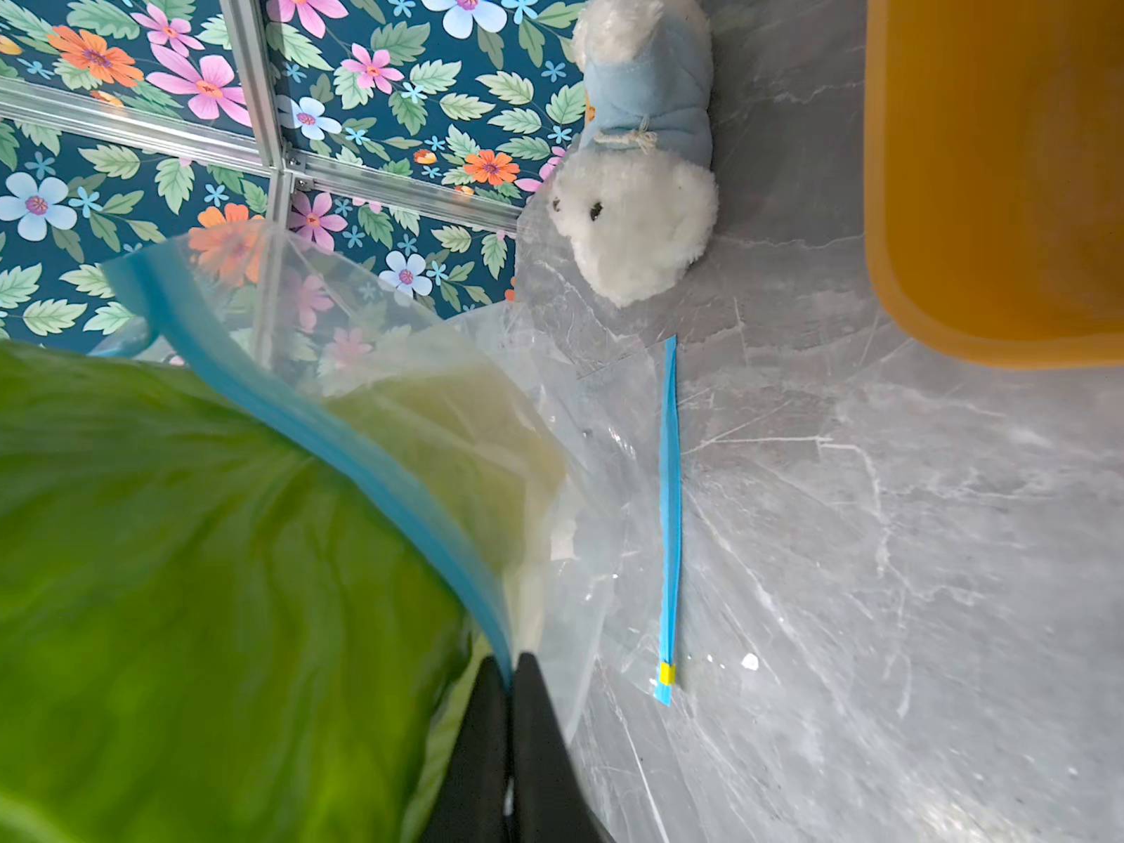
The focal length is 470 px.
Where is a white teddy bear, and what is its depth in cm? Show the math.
Position in the image: (631, 191)
Opposite edges: (573, 153), (711, 153)
Span in the image = 711 - 573 = 138 px
Physical span ≈ 10.0 cm
Distance = focal length × physical span / span in the image = 470 × 10.0 / 138 = 34.1 cm
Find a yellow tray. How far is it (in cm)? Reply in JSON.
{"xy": [1006, 121], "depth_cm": 18.7}
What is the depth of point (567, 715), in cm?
41.1
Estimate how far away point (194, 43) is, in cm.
54.6
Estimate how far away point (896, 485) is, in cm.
23.1
